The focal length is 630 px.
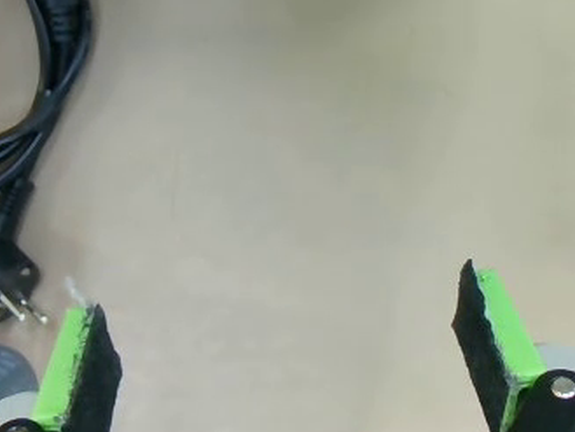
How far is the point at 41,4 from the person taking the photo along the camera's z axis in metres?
0.265

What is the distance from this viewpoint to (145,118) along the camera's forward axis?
0.289 meters

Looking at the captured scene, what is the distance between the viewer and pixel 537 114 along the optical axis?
0.295m

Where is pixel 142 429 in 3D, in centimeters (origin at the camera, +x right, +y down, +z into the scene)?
(-7.2, 10.8, 30.2)

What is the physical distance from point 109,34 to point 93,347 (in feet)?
0.655

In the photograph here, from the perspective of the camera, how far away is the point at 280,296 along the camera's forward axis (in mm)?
298

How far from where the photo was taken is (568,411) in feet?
0.293

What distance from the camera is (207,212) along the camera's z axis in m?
0.294

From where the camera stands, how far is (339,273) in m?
0.298

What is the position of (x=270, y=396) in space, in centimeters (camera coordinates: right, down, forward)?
(-0.9, 8.8, 30.3)

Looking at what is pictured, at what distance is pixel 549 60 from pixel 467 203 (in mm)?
84

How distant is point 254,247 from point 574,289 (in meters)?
0.165

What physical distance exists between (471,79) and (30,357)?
25.7cm

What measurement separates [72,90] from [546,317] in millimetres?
260

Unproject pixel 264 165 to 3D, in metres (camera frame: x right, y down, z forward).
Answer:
(-0.011, -0.023, 0.293)

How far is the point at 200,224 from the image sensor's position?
0.965 ft

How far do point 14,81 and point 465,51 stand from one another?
221 millimetres

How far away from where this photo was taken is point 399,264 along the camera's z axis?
299 mm
